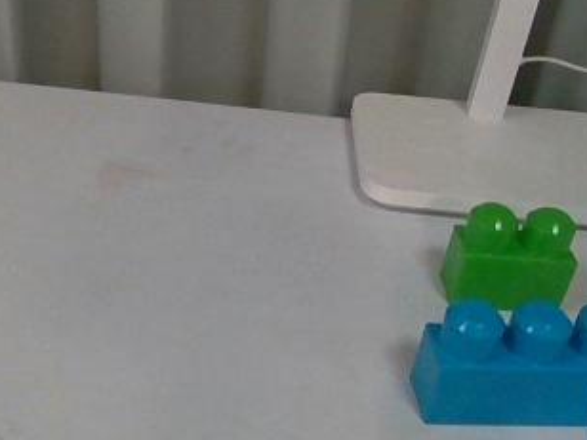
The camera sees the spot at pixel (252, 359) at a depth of 0.396 metres.
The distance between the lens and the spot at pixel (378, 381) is 0.393 metres.
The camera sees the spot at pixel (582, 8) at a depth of 0.677 metres.
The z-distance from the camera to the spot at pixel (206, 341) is 0.404 metres.
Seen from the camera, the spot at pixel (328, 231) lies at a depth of 0.510 metres.
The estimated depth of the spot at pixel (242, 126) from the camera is 0.637 metres.
